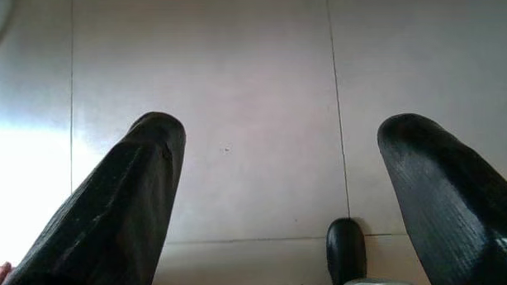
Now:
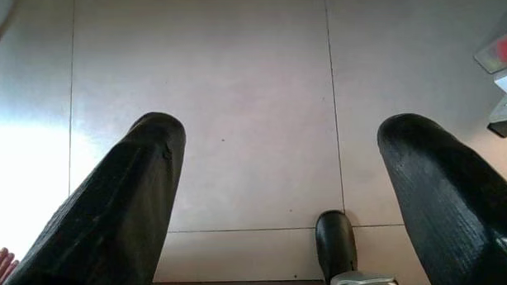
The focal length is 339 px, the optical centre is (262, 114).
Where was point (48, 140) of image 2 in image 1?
[48, 150]
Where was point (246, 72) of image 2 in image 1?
[249, 80]
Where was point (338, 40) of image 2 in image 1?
[341, 46]
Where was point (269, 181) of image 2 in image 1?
[274, 190]
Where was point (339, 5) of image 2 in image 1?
[343, 11]
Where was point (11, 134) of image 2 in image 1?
[10, 144]
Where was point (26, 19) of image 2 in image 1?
[23, 27]
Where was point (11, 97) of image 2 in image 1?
[10, 106]
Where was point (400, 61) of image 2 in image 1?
[404, 68]
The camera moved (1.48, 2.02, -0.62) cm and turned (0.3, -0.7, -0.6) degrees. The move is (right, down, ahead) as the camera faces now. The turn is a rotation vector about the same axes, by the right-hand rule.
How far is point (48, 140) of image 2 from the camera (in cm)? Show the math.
In image 1: (48, 150)
Lens distortion: small
Without the rotation = (48, 150) rotated by (-0.3, 0.7, 0.6) degrees = (53, 149)
Parallax in y = 149 - 140 = 9 px, too small to triangulate
Estimated depth ≈ 73.6 cm
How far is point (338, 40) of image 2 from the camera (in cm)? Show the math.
In image 1: (341, 46)
Lens distortion: small
Without the rotation = (341, 46) rotated by (-0.3, 0.7, 0.6) degrees = (346, 49)
Parallax in y = 49 - 40 = 9 px, too small to triangulate
Estimated depth ≈ 66.4 cm
